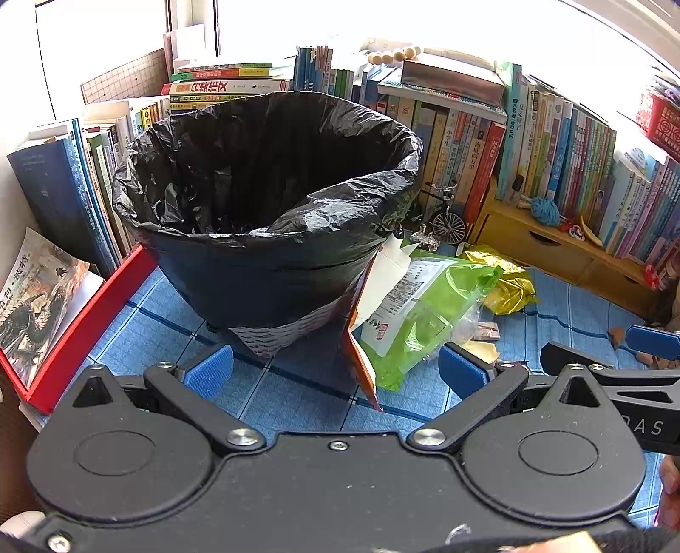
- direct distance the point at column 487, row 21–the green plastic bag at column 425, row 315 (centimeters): 65.7
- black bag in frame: Yes
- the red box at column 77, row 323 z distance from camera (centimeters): 31.8
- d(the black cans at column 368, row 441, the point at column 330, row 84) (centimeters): Not in frame
